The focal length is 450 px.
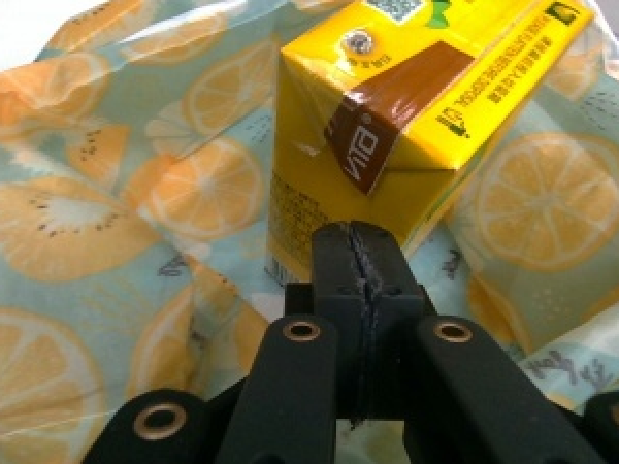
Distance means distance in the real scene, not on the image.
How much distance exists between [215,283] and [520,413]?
11.6cm

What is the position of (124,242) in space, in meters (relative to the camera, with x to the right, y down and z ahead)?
(-0.049, 0.003, 0.119)

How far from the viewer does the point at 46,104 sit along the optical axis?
0.130 m

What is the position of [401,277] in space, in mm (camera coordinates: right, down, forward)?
(17, 8, 81)

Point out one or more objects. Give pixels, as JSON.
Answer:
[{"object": "carton", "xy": [407, 108]}]

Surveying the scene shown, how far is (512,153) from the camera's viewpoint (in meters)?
0.160

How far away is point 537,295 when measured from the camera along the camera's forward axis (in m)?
0.157

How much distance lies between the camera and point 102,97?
0.140 meters

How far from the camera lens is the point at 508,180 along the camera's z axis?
0.527 feet

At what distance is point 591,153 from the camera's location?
144 millimetres

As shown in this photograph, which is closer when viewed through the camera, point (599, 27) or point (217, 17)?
point (217, 17)

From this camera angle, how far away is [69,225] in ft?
0.374

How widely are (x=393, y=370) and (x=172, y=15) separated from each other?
0.134 metres

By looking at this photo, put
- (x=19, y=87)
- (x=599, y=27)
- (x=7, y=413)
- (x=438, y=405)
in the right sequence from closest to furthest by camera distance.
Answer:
(x=438, y=405), (x=7, y=413), (x=19, y=87), (x=599, y=27)

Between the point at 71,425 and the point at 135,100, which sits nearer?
the point at 71,425

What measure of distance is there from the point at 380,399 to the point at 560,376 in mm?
44

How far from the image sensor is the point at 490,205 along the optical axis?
165 mm

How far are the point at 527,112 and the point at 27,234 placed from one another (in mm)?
163
